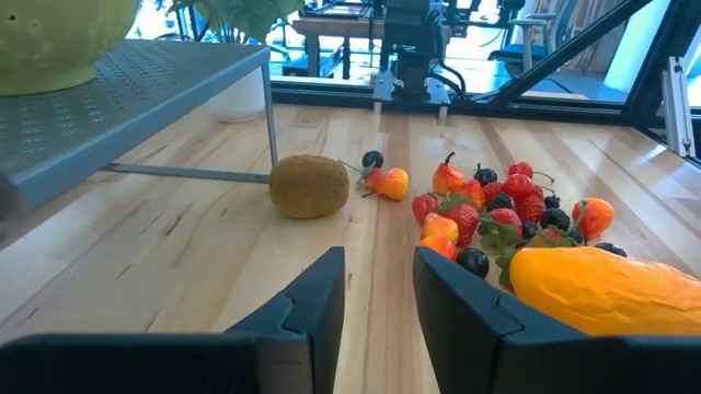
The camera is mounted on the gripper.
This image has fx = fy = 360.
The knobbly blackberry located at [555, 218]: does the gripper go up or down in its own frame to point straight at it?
down
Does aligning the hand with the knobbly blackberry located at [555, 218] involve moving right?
yep
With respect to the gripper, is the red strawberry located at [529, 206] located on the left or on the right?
right
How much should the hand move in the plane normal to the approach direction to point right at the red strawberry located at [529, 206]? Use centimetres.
15.1 right / 6.1 down
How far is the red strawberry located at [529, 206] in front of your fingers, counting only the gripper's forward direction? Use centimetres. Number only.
20.7
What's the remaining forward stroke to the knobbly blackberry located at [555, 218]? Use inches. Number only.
7.6
